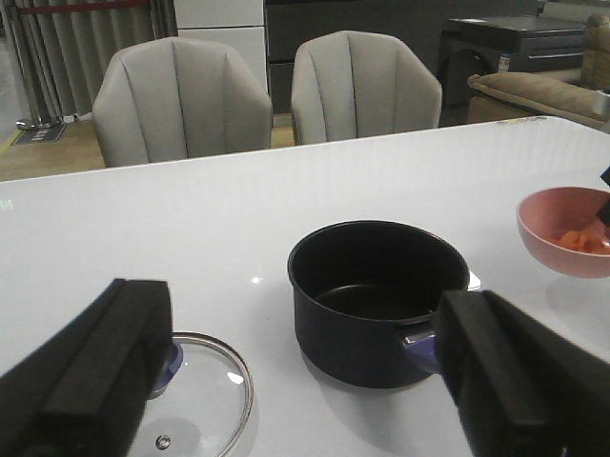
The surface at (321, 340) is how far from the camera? Around 418 mm.
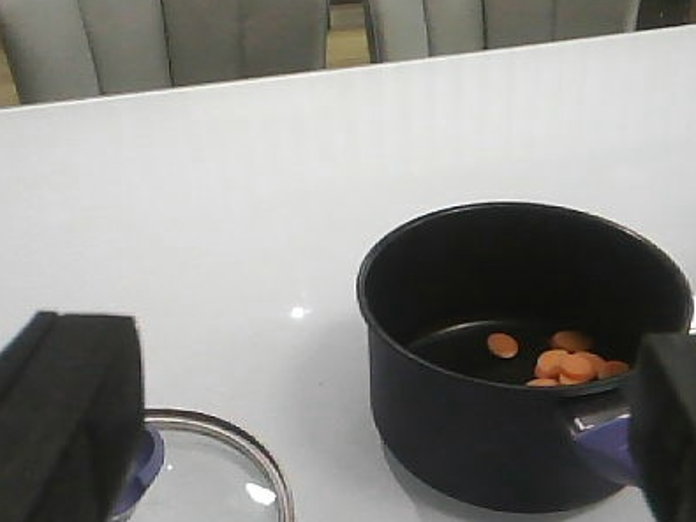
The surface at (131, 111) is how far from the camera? Around 882 mm.
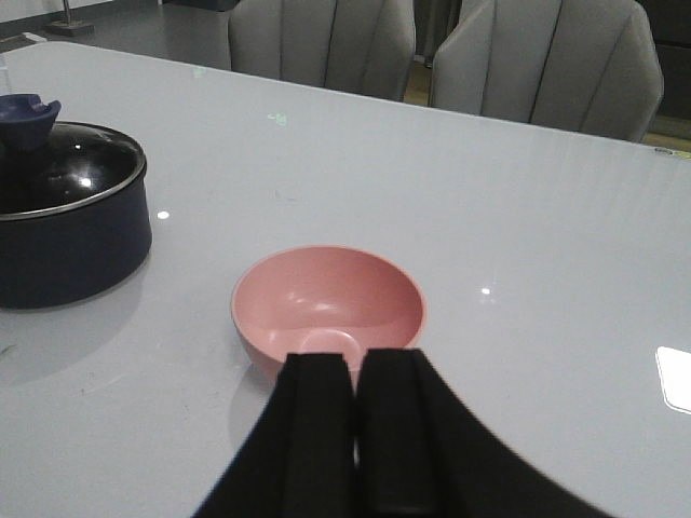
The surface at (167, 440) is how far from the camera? Around 331 mm.
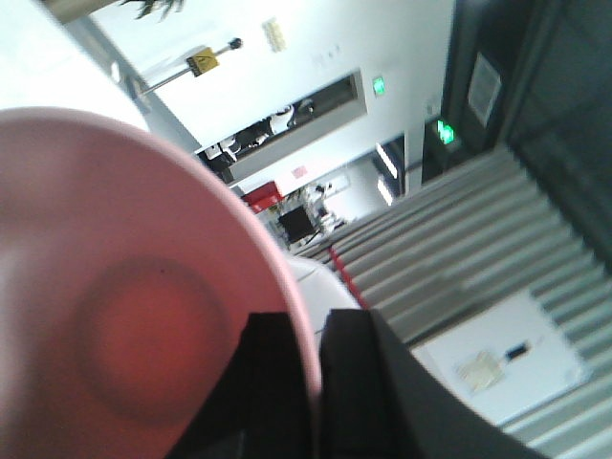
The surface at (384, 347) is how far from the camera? Around 96 mm.
